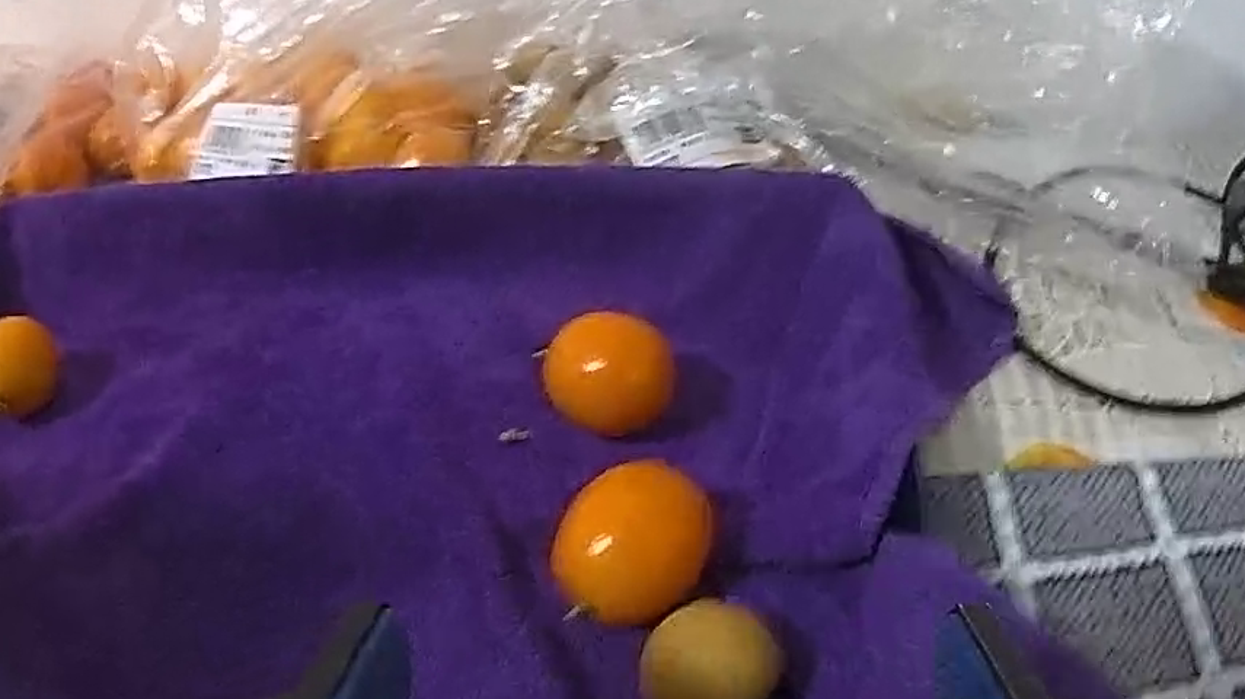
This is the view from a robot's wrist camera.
Question: If detections are sorted by top-left-origin y in ascending order, which comes first, the small yellow fruit located at (712,663) or the round orange fruit located at (632,538)?
Answer: the round orange fruit

Question: If the photo is rotated 90 degrees clockwise, which ends up farther left: the round orange fruit located at (632,538) or the small yellow fruit located at (712,663)?
Answer: the small yellow fruit

